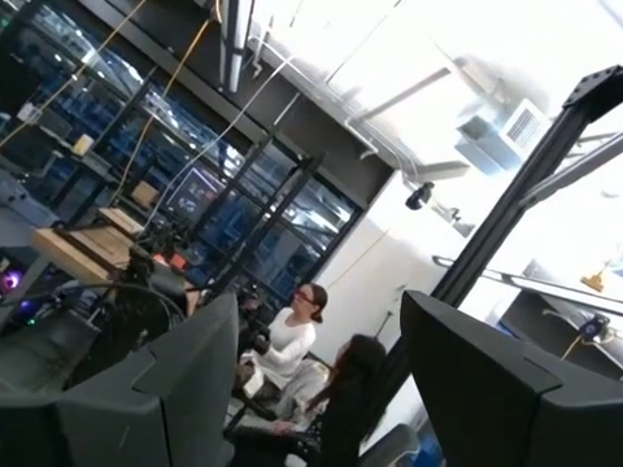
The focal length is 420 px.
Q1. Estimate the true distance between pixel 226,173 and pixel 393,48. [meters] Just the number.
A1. 2.05

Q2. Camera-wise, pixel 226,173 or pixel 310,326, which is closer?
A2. pixel 310,326

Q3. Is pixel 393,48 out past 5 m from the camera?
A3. Nope

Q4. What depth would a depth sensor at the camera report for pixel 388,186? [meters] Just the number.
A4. 4.97

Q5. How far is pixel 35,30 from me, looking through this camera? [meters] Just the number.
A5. 3.86

